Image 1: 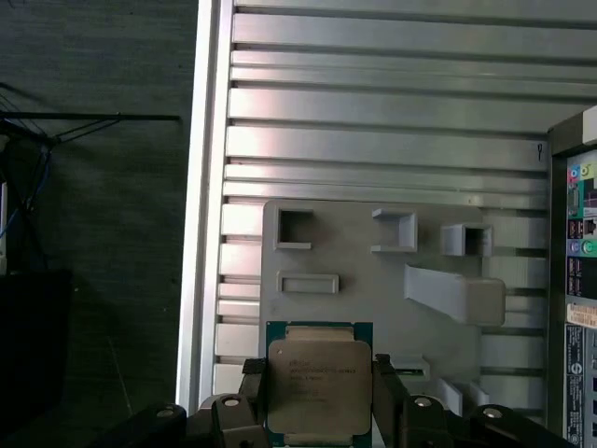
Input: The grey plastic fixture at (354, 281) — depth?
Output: 14.3 inches
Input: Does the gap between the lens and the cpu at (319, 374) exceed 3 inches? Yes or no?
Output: yes
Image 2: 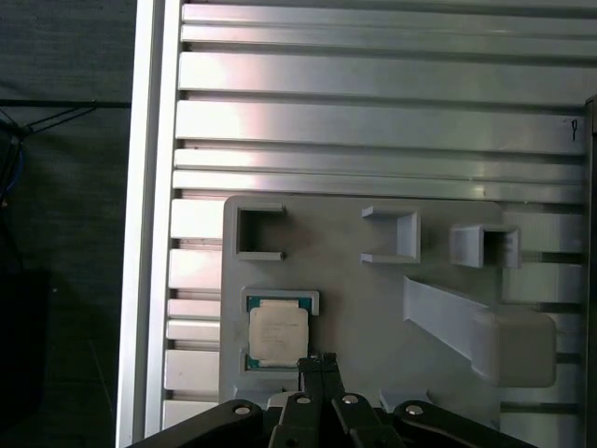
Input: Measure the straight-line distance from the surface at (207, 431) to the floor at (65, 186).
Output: 51.5 inches
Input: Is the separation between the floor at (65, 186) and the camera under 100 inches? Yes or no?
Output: yes
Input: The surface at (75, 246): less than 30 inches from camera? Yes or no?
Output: no
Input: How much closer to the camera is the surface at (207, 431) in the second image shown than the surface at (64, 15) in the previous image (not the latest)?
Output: 47.0 inches
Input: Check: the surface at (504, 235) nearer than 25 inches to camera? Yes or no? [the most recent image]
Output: yes
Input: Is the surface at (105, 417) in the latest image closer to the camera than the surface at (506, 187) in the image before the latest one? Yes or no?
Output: no
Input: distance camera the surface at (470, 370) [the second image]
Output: 11.2 inches
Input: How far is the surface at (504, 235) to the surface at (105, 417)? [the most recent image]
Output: 50.8 inches
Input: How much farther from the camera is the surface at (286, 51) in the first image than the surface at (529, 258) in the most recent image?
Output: 3.6 inches
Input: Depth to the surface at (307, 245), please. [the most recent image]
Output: 11.3 inches
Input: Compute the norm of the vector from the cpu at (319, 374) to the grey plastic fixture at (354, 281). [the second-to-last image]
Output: 8.6 inches
